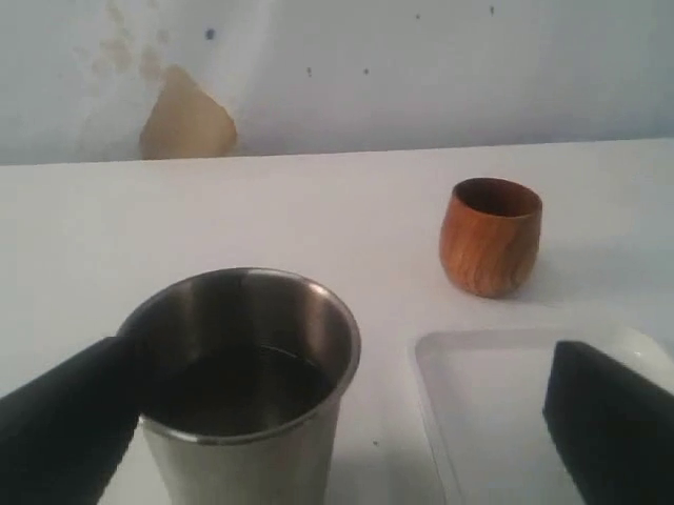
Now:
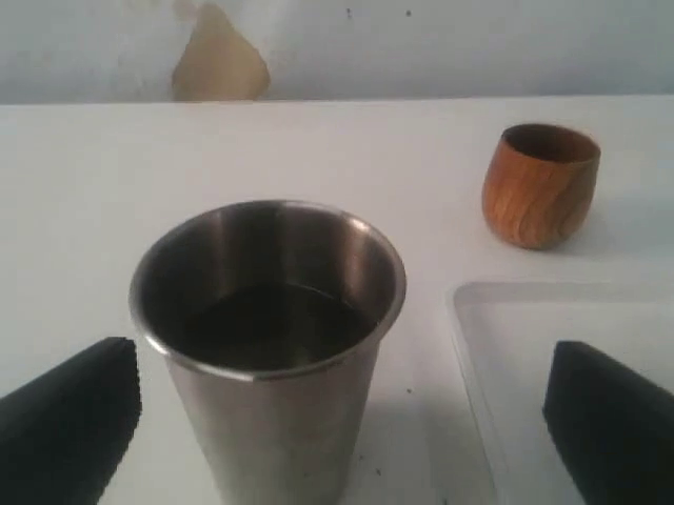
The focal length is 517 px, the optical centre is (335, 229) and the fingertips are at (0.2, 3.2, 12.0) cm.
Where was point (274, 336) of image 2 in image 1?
[246, 399]
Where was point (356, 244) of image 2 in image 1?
[316, 307]
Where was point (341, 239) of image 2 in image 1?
[302, 303]
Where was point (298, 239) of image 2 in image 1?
[263, 304]
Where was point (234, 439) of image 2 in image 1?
[209, 502]
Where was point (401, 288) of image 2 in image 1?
[356, 350]
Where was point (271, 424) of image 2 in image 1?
[243, 486]
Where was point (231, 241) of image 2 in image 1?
[201, 308]
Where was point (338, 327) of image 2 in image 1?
[303, 385]
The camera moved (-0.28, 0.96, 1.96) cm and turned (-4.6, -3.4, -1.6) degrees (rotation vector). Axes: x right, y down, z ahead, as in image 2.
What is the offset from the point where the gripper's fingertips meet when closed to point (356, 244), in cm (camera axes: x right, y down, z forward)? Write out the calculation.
Same point in image 1: (316, 307)
Lens distortion: small
Without the rotation = (316, 307) rotated by (4.6, 3.4, 1.6) degrees = (345, 265)
Disparity in y = 265 - 244 = 21 px
Pixels from centre = 265 - 229 = 36 px
Depth = (focal length * move down - pixels from centre * move ahead) / disparity = (517 * 0.96 - 36 * 1.96) / 21 = (496.32 - 70.56) / 21 = 425.76 / 21 = 20.3 cm
Right of the camera = (x - centre x) * depth / focal length = (356 - 335) * 20.3 / 517 = 0.8 cm
Down from the camera = (y - centre y) * depth / focal length = (244 - 229) * 20.3 / 517 = 0.6 cm
From the fingertips = (right, down, depth) - fingertips = (0.8, 0.6, 20.3) - (0.2, 3.2, 12.0) = (0.6, -2.6, 8.3) cm
Is that point where the fingertips would close? no
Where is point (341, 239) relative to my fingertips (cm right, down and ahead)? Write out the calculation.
Same point in image 1: (302, 303)
Lens distortion: small
Without the rotation = (302, 303) rotated by (4.6, 3.4, 1.6) degrees = (331, 260)
Disparity in y = 260 - 239 = 21 px
Pixels from centre = 260 - 229 = 31 px
Depth = (focal length * move down - pixels from centre * move ahead) / disparity = (517 * 0.96 - 31 * 1.96) / 21 = (496.32 - 60.76) / 21 = 435.56 / 21 = 20.7 cm
Right of the camera = (x - centre x) * depth / focal length = (341 - 335) * 20.7 / 517 = 0.2 cm
Down from the camera = (y - centre y) * depth / focal length = (239 - 229) * 20.7 / 517 = 0.4 cm
From the fingertips = (right, down, depth) - fingertips = (0.2, 0.4, 20.7) - (0.2, 3.2, 12.0) = (0.0, -2.8, 8.7) cm
Is that point where the fingertips would close? no
